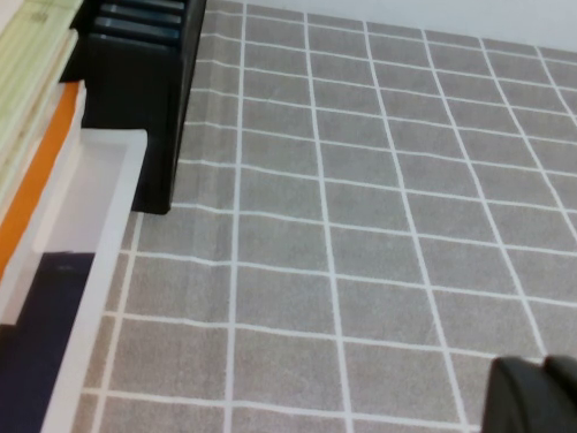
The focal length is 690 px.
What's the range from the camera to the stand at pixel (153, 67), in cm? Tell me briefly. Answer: Looking through the camera, the stand at pixel (153, 67) is about 30.1 cm away.
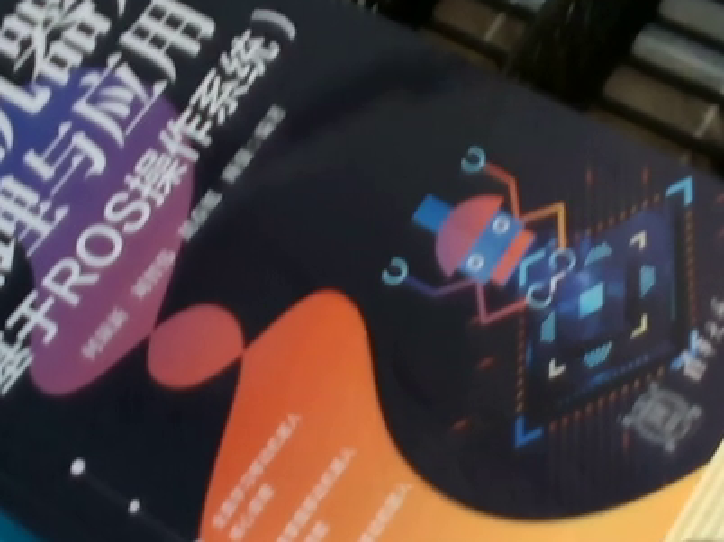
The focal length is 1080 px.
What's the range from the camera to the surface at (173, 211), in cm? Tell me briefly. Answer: Looking through the camera, the surface at (173, 211) is about 29.9 cm away.
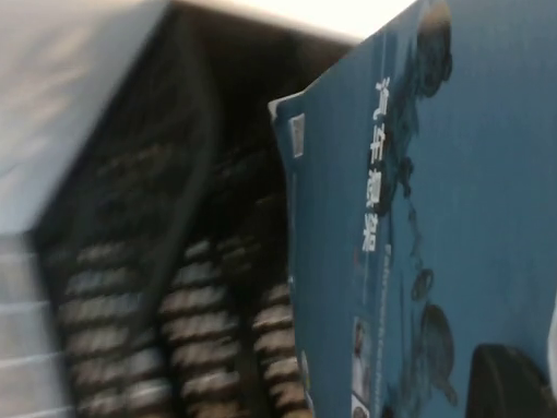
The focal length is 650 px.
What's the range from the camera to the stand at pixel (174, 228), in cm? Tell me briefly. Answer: Looking through the camera, the stand at pixel (174, 228) is about 34.9 cm away.
